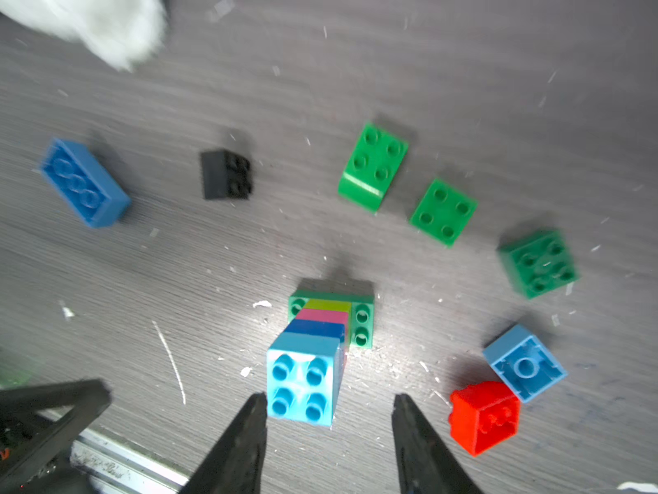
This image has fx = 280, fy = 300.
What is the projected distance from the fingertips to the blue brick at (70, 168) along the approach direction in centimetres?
17
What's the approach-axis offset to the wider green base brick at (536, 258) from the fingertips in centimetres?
9
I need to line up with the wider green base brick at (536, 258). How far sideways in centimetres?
right: 12
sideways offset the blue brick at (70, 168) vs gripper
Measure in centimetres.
left: 22
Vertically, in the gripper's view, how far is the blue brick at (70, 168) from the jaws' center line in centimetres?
up: 4
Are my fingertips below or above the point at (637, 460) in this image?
above
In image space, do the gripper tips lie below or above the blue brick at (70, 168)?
below
